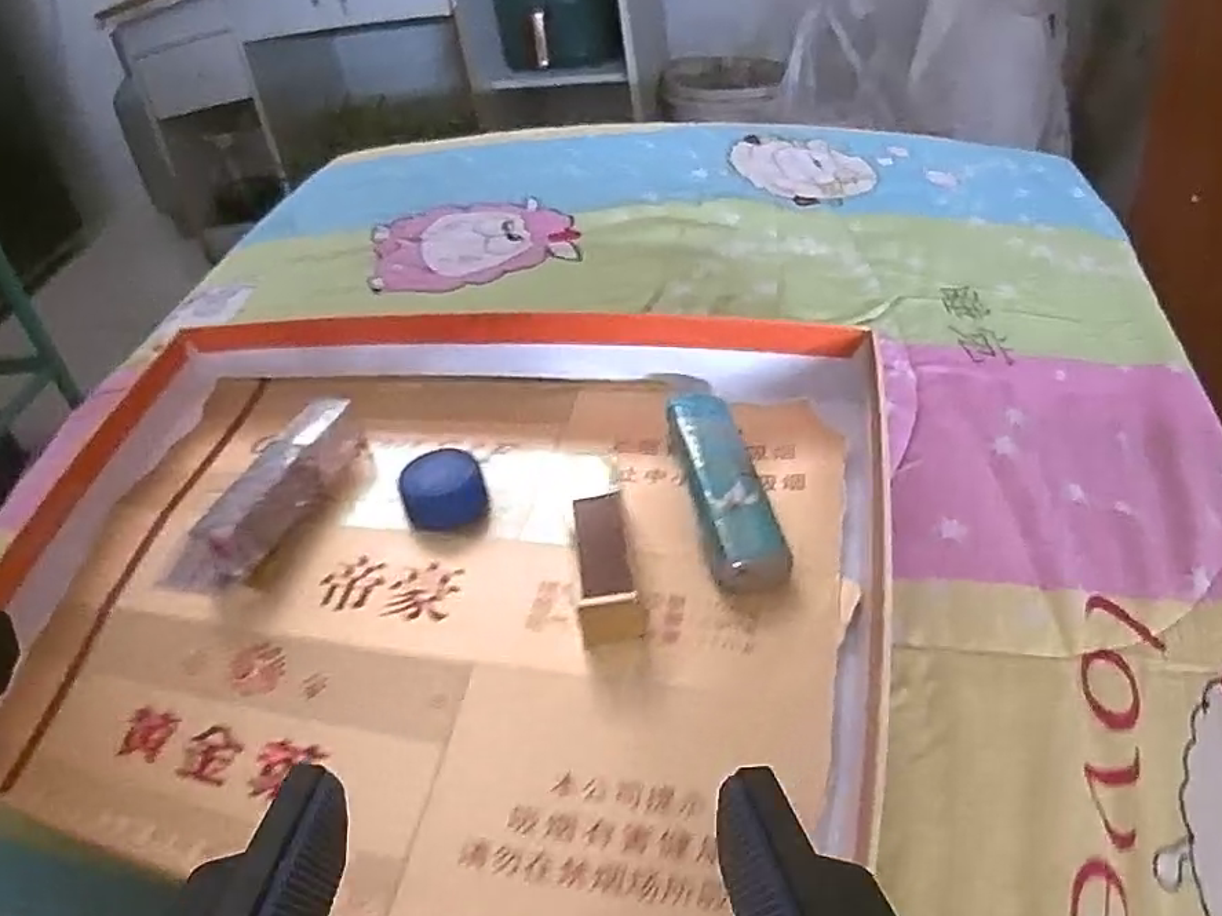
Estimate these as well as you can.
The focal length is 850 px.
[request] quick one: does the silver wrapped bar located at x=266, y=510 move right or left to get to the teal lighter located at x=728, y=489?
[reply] Right
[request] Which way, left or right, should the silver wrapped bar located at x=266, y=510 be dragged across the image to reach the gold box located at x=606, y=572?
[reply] Right
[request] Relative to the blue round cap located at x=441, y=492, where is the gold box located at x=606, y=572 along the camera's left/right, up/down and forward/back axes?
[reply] Right by 5.1 cm, down by 2.6 cm, back by 4.3 cm
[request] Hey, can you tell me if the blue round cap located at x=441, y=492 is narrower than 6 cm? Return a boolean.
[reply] True
